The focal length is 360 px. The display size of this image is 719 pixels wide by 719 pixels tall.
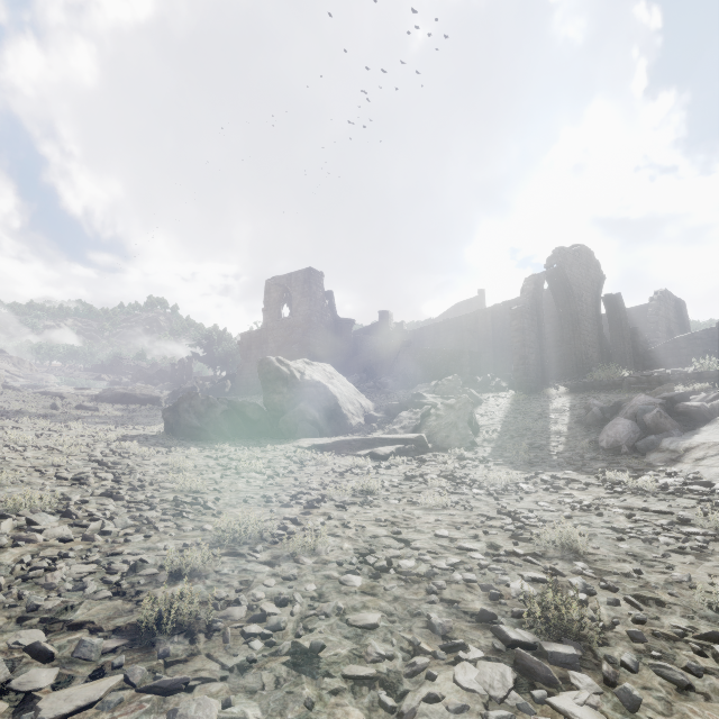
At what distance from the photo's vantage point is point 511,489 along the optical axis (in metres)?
4.98

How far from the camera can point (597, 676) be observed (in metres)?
1.46

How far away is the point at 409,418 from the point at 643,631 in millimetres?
11078

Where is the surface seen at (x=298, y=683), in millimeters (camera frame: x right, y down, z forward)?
(-234, 1240, 1375)

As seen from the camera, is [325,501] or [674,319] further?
[674,319]

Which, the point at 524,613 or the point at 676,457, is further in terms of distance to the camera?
the point at 676,457

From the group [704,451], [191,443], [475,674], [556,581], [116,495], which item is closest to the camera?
[475,674]

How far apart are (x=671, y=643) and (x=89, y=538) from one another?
3.71 meters

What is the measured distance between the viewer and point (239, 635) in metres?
1.66

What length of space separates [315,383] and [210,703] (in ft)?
43.9

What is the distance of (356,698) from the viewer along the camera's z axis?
131 centimetres

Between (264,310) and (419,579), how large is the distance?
34694 millimetres

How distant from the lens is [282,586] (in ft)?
7.07

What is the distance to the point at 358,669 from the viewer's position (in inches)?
57.1

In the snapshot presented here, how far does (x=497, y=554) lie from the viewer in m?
2.75

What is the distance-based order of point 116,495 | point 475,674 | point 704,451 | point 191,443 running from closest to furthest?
point 475,674
point 116,495
point 704,451
point 191,443

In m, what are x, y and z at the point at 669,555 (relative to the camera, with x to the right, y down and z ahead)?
(2.29, 1.45, 2.65)

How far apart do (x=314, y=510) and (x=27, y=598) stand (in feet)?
8.40

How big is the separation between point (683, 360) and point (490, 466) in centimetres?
1987

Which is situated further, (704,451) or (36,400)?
(36,400)

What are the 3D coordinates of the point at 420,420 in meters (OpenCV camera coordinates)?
(2.03, 2.03, 11.89)

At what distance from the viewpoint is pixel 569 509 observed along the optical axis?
13.0ft

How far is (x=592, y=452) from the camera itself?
24.7 feet
